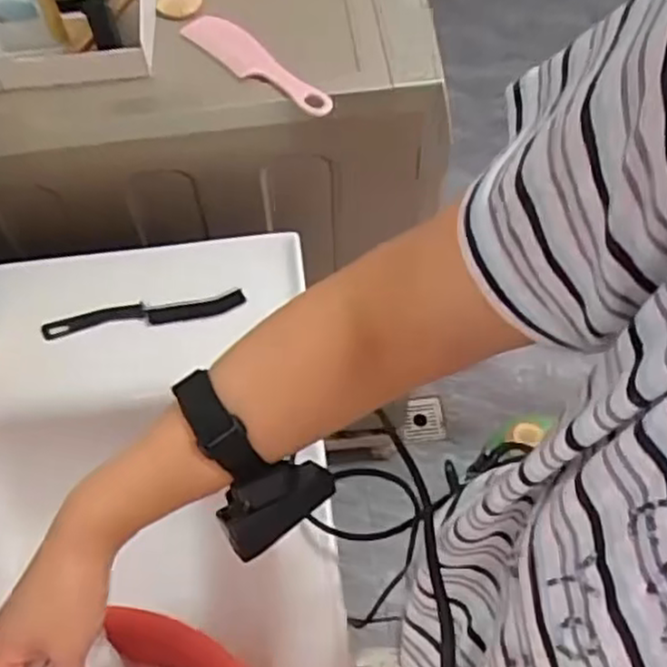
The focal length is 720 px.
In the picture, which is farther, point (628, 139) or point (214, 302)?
point (214, 302)

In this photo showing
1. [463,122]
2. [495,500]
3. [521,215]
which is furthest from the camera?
[463,122]

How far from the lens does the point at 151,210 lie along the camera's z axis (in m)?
0.831

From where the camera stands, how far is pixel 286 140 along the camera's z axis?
747 mm

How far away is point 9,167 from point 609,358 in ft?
2.242

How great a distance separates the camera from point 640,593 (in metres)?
0.229

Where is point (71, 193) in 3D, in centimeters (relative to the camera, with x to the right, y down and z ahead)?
(-29.6, -15.8, 79.4)

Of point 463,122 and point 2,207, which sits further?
point 463,122

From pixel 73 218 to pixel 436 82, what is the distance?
17.14 inches

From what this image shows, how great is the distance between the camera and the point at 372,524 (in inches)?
60.26

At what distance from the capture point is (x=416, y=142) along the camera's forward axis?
0.770 m

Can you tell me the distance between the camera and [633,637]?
23.0cm

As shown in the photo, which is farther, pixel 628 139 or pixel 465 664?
pixel 465 664

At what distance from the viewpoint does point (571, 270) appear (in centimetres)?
27.5

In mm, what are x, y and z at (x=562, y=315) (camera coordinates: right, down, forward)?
(91, -7, 296)

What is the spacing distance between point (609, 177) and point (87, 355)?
1.919 ft

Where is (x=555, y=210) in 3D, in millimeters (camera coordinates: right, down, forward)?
(80, -45, 267)

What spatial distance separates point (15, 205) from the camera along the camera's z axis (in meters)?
0.797

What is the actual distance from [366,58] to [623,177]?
37.38 inches

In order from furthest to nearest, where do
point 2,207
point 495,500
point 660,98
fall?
point 2,207
point 495,500
point 660,98

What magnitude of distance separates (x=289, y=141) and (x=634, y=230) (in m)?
0.548

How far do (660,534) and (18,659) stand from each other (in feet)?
1.172

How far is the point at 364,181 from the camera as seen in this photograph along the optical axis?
816 mm
